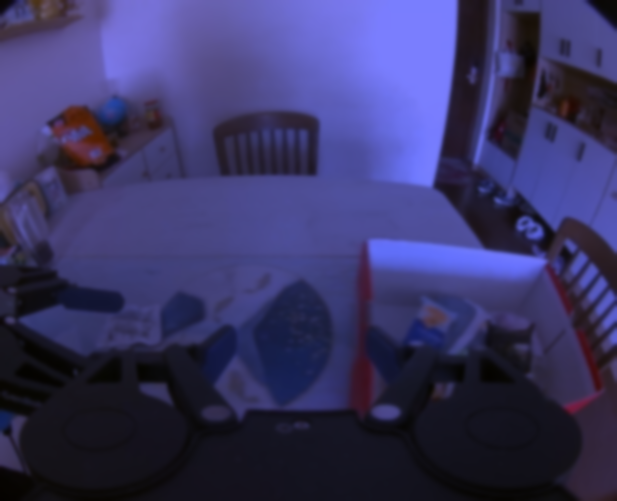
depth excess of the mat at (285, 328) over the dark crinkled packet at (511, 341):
11.7 cm
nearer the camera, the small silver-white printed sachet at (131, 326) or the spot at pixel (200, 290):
The small silver-white printed sachet at (131, 326)
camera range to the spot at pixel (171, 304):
38.9 cm
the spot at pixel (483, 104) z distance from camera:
215.9 cm
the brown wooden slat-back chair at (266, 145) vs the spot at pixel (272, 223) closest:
The spot at pixel (272, 223)
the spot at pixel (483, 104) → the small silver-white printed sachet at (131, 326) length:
324.9 cm
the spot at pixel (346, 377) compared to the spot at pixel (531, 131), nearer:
The spot at pixel (346, 377)
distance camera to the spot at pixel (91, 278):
42.6 cm
